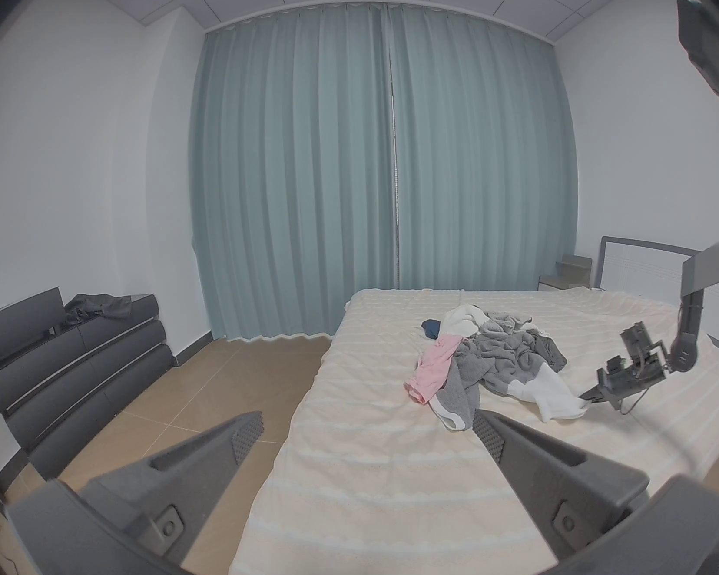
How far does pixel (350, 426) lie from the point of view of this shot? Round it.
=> 0.4 m from the camera.
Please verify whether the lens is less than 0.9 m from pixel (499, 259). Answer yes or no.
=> No.
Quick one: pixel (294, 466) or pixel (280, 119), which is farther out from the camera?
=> It would be pixel (280, 119).
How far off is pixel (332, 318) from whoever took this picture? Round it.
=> 1.7 m, roughly.
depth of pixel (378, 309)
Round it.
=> Maybe 1.1 m.
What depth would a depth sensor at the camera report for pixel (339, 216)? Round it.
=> Its depth is about 1.6 m.
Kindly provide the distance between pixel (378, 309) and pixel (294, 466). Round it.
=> The distance is about 0.8 m.
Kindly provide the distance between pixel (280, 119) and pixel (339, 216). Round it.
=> Straight line: 0.9 m.
